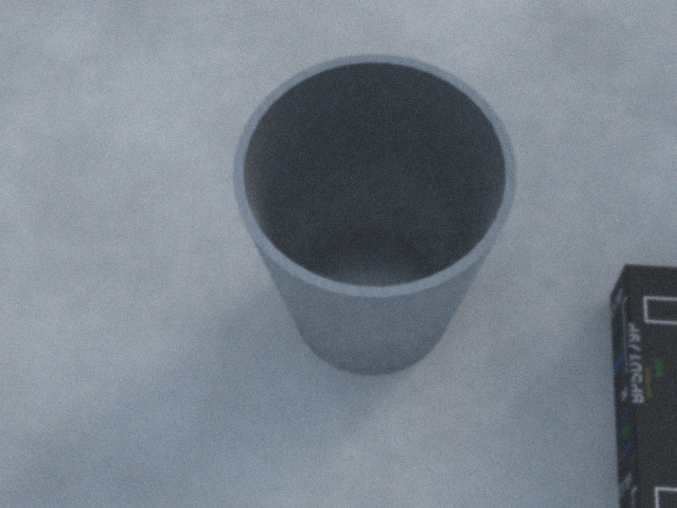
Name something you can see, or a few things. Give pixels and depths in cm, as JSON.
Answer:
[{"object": "cup", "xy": [373, 203], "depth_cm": 38.2}]

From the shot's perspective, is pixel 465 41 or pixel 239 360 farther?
pixel 465 41

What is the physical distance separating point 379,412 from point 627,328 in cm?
8.6

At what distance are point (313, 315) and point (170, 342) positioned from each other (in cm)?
7.9

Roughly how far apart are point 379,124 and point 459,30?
0.369 ft

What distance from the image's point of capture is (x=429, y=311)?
0.32m

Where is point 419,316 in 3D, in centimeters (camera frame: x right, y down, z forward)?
(2.3, 1.8, 31.7)

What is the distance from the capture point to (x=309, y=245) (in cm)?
38.4

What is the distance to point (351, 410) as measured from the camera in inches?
14.62

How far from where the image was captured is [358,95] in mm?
338

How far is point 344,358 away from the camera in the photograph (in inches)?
14.17

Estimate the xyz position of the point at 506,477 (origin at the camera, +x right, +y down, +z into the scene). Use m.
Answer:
(0.055, 0.073, 0.360)

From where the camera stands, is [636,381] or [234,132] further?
[234,132]

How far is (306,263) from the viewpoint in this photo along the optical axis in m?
0.39

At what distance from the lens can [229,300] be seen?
39.1cm

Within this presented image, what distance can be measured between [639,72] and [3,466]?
10.93 inches

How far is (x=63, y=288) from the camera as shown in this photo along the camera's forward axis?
0.39 m

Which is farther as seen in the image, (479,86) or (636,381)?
(479,86)
